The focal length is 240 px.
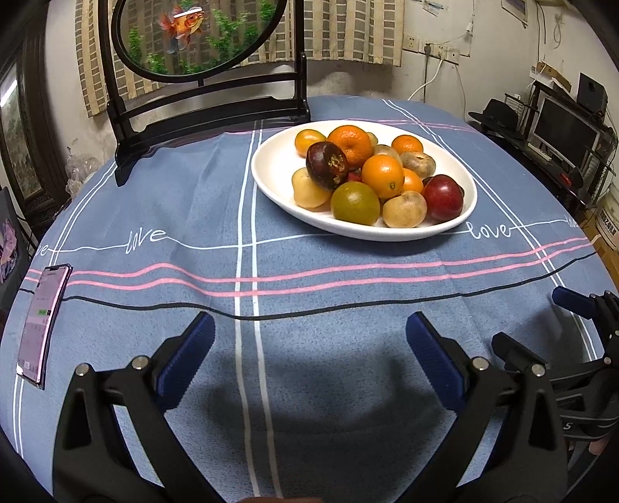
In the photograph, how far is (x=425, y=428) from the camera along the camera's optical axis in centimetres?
9.8

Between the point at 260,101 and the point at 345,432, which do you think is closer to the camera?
the point at 345,432

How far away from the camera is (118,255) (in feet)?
0.625

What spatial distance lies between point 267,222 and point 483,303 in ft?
0.671

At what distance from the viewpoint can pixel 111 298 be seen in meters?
0.158

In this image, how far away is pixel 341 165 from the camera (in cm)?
18.6

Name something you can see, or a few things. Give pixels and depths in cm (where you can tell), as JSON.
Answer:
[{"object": "red plum", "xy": [443, 196], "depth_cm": 17.2}, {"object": "goldfish panel", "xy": [201, 89], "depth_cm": 30.5}, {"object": "dark purple fruit", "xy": [327, 165], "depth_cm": 17.6}, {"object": "phone", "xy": [41, 321]}, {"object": "green citrus", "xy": [355, 202], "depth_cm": 16.9}, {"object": "white oval plate", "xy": [271, 170], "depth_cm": 25.4}]

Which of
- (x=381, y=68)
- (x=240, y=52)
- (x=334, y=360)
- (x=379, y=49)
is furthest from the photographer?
(x=381, y=68)

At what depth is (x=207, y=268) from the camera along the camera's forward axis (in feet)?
0.605

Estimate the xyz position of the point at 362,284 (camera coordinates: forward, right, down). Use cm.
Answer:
(17.3, 4.0, 2.9)

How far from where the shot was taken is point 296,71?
12.69 inches

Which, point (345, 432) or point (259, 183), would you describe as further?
point (259, 183)

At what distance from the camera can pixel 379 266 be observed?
184 mm

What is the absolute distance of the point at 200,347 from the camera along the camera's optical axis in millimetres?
88

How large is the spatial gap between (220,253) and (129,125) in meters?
0.374

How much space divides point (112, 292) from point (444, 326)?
0.919ft

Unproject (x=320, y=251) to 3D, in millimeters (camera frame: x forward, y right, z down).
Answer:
(195, 9, 5)

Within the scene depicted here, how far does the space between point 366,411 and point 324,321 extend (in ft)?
0.218
